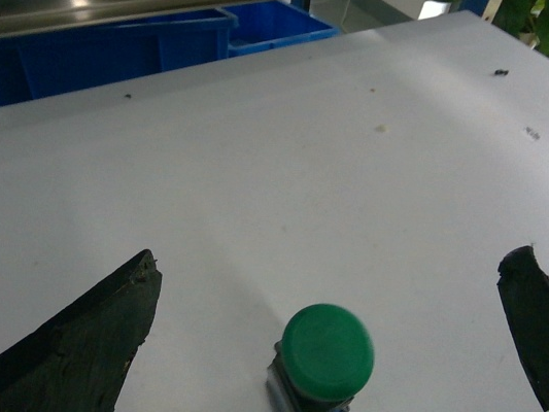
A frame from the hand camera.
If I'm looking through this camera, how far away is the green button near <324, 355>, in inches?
6.3 in.
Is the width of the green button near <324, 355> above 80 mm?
No.
